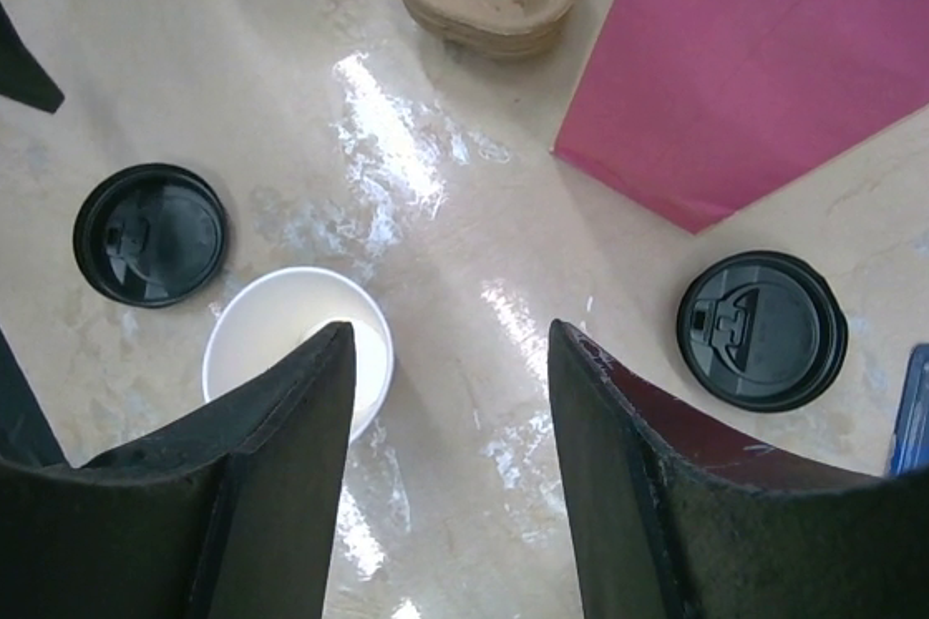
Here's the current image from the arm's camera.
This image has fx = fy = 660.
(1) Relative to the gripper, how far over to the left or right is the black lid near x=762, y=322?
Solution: Right by 18.0 cm.
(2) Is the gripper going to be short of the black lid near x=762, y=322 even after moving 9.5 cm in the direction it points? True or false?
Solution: True.
